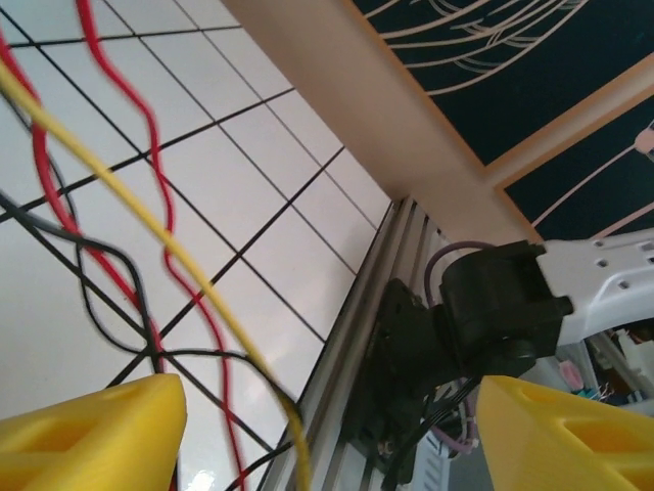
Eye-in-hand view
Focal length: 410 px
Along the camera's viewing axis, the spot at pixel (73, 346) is 19.9 cm out.
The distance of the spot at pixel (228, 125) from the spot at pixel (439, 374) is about 29.2 cm.
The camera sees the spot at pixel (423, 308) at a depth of 44.8 cm.
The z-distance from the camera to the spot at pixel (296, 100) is 51.7 cm.
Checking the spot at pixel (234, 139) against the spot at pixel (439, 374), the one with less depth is the spot at pixel (439, 374).
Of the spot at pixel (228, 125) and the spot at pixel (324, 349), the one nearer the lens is the spot at pixel (324, 349).
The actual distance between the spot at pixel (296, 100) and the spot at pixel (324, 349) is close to 33.3 cm.
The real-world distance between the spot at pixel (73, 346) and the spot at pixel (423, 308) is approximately 34.2 cm.
